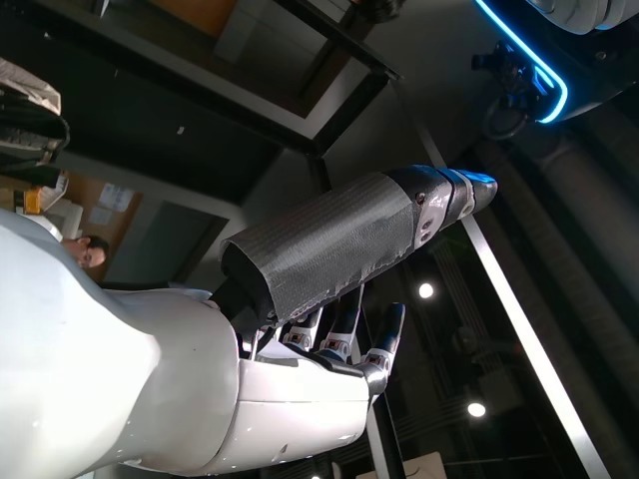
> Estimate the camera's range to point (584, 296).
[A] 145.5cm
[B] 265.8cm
[B]
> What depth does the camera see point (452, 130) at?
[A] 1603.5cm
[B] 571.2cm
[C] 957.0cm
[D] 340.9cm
[D]
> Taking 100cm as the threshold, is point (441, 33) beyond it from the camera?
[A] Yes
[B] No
[A]
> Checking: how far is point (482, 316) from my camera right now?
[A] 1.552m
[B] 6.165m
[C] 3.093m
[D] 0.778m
[C]
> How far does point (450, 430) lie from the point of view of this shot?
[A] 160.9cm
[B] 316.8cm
[B]
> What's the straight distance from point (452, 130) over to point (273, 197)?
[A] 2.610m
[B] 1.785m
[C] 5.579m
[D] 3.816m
[B]
